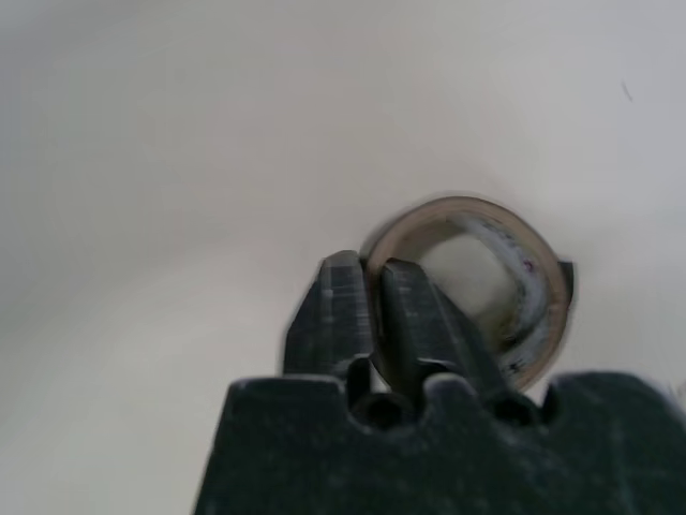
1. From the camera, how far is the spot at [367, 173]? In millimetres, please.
115 millimetres.
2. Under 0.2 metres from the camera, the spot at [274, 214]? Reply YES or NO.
YES.
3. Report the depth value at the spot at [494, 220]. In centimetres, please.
11.0 centimetres.
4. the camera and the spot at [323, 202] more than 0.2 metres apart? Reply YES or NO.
NO.
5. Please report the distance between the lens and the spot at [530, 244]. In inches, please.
4.3 inches.
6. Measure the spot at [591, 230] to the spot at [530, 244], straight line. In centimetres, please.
1.8 centimetres.
